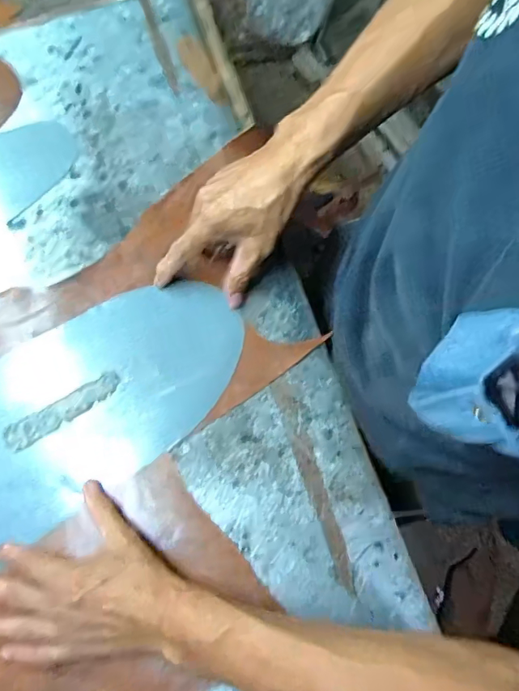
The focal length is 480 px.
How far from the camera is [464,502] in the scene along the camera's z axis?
1.751ft

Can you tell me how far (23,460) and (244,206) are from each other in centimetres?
28.6

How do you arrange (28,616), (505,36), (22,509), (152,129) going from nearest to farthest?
(505,36) < (28,616) < (22,509) < (152,129)

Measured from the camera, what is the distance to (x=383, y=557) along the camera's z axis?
38.7cm

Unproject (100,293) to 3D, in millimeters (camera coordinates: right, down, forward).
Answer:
(-154, -50, 458)

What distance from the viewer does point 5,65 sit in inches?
20.77

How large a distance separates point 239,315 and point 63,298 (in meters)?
0.169

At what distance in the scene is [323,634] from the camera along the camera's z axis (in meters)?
0.285

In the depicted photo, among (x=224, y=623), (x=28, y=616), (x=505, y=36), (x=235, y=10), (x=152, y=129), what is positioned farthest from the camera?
(x=235, y=10)

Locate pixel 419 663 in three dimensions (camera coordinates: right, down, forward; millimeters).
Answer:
(89, 179, 256)

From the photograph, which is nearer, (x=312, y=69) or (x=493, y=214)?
(x=493, y=214)

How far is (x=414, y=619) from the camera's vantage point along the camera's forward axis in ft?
1.208

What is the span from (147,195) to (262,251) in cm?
15.7

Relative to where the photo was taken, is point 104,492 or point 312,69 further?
point 312,69

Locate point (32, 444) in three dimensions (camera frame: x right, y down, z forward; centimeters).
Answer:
(-19.8, 8.7, 39.6)

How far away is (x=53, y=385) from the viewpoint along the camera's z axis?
41.6cm

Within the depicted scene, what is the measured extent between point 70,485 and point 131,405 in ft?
0.280

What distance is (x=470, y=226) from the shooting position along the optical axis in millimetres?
254

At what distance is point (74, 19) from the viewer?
55.8cm

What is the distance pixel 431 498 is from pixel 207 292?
0.349m

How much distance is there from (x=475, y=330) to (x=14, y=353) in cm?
37.9

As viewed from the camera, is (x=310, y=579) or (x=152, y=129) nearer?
(x=310, y=579)

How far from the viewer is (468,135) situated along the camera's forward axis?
25.1cm
